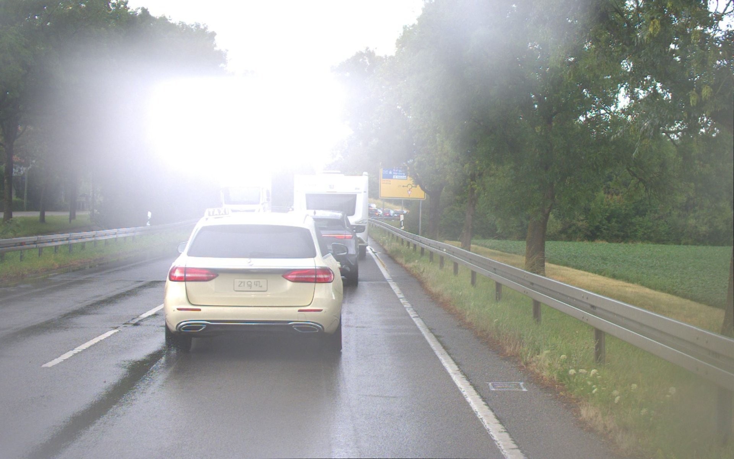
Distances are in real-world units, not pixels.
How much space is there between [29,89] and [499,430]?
4643cm

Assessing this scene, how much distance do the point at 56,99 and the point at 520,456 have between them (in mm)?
52155

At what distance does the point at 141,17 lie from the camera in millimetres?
64180

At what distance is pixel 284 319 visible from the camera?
41.3 ft

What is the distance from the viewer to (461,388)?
1093 cm

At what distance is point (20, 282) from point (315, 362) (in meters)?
15.9

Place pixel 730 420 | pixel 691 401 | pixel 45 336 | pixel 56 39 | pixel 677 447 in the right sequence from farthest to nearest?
1. pixel 56 39
2. pixel 45 336
3. pixel 691 401
4. pixel 730 420
5. pixel 677 447

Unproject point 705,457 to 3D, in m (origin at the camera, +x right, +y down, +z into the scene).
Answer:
(1.99, 1.35, 7.67)

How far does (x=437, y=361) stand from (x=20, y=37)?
137ft

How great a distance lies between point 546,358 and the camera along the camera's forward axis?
12.5 metres

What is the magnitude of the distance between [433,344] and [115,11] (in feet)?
143

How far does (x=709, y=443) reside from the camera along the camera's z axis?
26.4 feet

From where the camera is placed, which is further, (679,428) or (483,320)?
(483,320)

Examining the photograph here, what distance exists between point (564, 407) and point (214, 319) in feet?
12.9

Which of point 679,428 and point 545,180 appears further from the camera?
point 545,180

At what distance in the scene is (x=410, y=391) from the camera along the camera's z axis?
11048 mm

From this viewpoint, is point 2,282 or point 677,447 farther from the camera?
point 2,282

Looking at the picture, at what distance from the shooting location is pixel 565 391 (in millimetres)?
10757

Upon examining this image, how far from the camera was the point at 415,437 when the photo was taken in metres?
8.79

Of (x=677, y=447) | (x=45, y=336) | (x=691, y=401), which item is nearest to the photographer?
(x=677, y=447)

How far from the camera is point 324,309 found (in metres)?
12.7

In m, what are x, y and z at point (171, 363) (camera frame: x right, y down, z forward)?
(-1.88, 1.34, 12.72)

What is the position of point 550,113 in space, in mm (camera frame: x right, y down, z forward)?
(4768, -2856, 33642)
